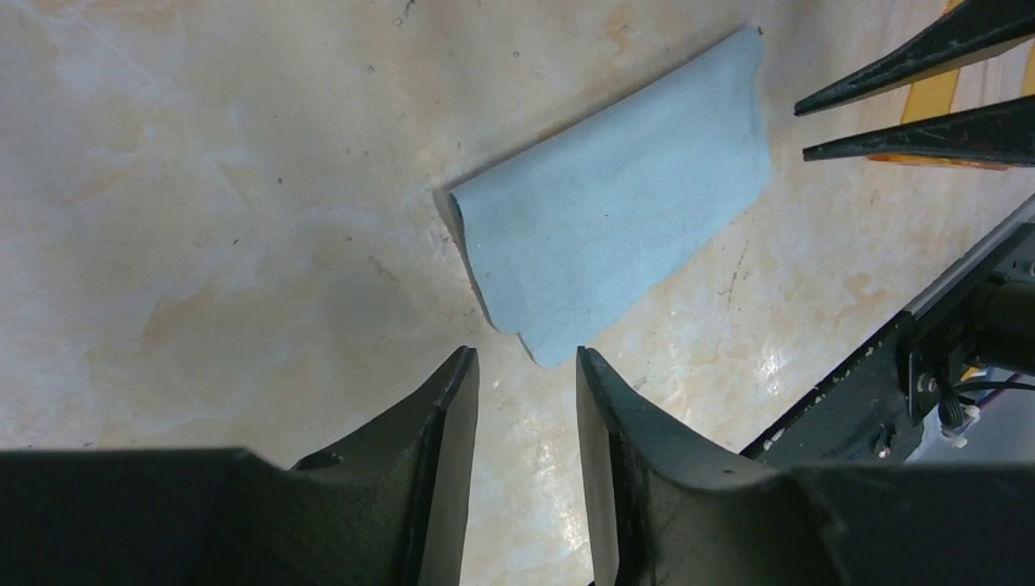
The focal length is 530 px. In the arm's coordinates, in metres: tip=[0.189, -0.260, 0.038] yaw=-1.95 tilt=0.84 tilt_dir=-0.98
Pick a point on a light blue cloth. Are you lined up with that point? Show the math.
Light blue cloth: at (587, 216)
Going straight down, the gripper lands at: (482, 338)
Offset right in the picture ≈ 0.040 m
Offset up in the picture ≈ 0.038 m
Picture right, in the arm's axes = (cos(yaw), sin(yaw)) = (cos(-1.95), sin(-1.95)) = (-0.370, -0.929)
Picture up, in the arm's axes = (-sin(yaw), cos(yaw)) = (0.929, -0.370)
Move = offset right × picture right + offset up × picture up = 0.040 × (-0.370, -0.929) + 0.038 × (0.929, -0.370) = (0.021, -0.051) m
Goal = tip + move = (0.189, -0.260) + (0.021, -0.051) = (0.210, -0.311) m
Distance to move = √(0.021² + (-0.051)²) = 0.055 m
Lined up (within 0.02 m)? 0.055 ≥ 0.02, so no
